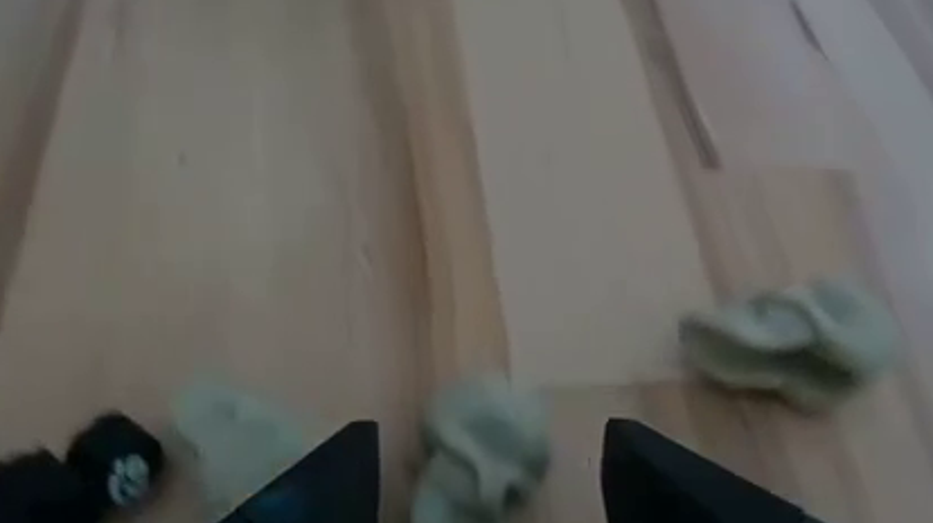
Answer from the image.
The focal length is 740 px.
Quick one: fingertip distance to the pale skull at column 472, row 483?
0.6 cm
